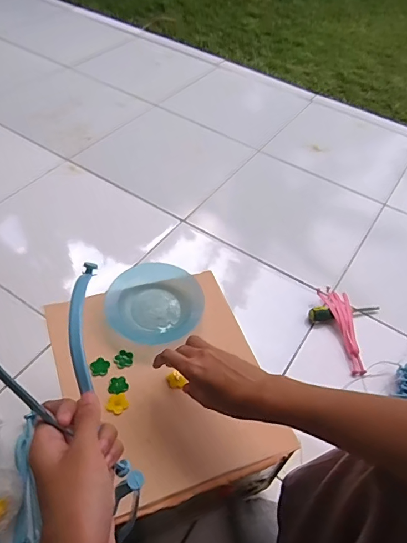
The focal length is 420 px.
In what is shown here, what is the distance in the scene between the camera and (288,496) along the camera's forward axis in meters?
0.54

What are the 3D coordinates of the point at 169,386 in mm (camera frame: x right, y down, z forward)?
(-41, 139, 510)

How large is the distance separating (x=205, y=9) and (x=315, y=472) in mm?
2481

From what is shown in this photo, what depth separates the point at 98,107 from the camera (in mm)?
1253

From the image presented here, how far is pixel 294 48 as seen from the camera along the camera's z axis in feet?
7.07

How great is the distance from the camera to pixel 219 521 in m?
0.62

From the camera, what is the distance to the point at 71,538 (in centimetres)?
22.7

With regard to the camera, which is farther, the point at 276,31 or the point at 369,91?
the point at 276,31

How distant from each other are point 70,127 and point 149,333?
34.78 inches

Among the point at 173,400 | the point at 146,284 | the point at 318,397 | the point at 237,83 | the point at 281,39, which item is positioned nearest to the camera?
the point at 318,397

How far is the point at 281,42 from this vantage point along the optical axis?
218.8 cm

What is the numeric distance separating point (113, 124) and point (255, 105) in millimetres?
553

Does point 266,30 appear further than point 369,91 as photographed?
Yes

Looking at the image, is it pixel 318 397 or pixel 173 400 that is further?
pixel 173 400

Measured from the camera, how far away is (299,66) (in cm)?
205.5

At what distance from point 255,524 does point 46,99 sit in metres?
1.24

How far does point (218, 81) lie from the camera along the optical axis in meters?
1.53

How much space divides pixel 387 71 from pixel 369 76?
0.310 feet

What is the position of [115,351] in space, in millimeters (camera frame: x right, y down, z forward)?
(-111, 101, 531)

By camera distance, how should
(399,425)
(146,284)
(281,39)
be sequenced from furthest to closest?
1. (281,39)
2. (146,284)
3. (399,425)

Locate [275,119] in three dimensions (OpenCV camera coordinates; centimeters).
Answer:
(25.6, -54.0, 150.1)

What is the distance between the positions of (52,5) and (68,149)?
804mm

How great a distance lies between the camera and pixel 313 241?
1661 millimetres
